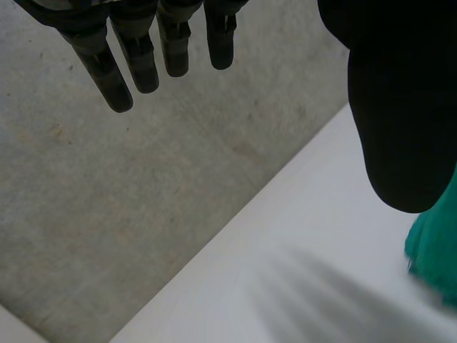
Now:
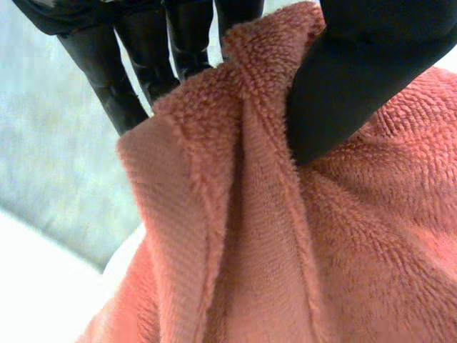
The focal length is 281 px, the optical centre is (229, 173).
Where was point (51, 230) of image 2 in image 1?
[46, 326]
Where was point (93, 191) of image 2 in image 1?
[87, 291]
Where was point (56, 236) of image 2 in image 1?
[50, 333]
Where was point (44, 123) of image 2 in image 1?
[51, 233]
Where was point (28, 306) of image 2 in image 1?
out of view
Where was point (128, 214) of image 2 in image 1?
[117, 312]
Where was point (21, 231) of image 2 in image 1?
[17, 330]
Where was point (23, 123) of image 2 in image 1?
[34, 234]
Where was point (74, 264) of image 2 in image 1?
out of view
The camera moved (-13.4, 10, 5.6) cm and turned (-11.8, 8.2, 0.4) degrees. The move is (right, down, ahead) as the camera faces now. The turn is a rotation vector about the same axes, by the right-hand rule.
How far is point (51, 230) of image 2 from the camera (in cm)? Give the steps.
In image 1: (46, 326)
Lens distortion: small
Without the rotation = (46, 326) rotated by (11.8, -8.2, -0.4) degrees = (4, 271)
Disparity in x = 4 − 51 = -47 px
Pixels from centre = 4 − 229 = -225 px
Depth = (focal length × move right − pixels from centre × move ahead) / disparity = (281 × (-13.4) − (-225) × 5.6) / (-47) = (-3765.4 − (-1260)) / (-47) = -2505.4 / (-47) = 53.3 cm
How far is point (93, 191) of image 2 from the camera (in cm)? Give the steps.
In image 1: (87, 291)
Lens distortion: small
Without the rotation = (87, 291) rotated by (11.8, -8.2, -0.4) degrees = (44, 235)
Disparity in x = 44 − 93 = -49 px
Pixels from centre = 44 − 229 = -185 px
Depth = (focal length × move right − pixels from centre × move ahead) / disparity = (281 × (-13.4) − (-185) × 5.6) / (-49) = (-3765.4 − (-1036)) / (-49) = -2729.4 / (-49) = 55.7 cm
